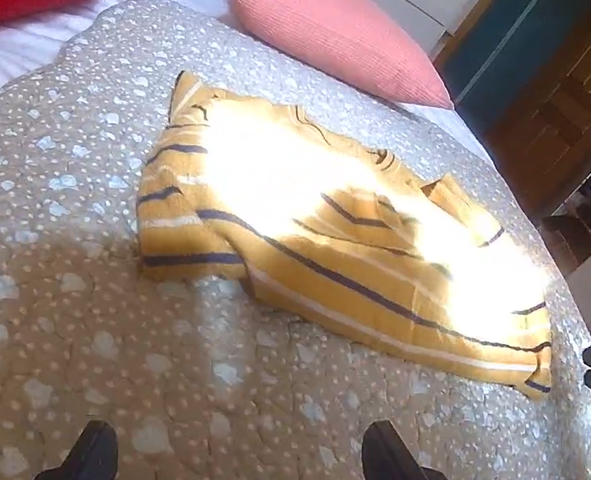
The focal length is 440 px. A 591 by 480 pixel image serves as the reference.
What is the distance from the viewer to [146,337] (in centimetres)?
19.6

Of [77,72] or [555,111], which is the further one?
[555,111]

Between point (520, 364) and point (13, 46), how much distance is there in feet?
1.850

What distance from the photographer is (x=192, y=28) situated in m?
0.539

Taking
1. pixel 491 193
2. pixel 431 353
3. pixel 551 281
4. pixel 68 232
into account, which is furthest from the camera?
pixel 491 193

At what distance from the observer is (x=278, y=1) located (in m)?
0.599

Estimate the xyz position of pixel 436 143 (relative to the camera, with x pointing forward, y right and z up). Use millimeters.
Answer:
(786, 271, 190)

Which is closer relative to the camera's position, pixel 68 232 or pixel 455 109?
pixel 68 232

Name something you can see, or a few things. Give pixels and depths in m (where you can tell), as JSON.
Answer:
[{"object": "small yellow sweater", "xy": [336, 236]}, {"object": "beige spotted quilt", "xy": [33, 335], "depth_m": 0.160}, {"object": "wooden door", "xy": [569, 74], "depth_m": 2.582}, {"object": "pink cushion", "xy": [336, 32], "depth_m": 0.640}]

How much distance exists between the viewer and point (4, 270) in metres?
0.175

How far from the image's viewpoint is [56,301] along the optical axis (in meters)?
0.179

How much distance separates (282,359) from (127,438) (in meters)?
0.103

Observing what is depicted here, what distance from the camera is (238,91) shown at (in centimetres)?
49.0

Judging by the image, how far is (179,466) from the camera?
0.156 meters

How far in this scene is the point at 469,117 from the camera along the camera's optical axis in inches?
128.32

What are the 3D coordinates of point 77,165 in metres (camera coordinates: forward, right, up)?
(0.258, -0.141, 0.054)

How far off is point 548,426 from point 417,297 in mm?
235

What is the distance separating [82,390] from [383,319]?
186mm
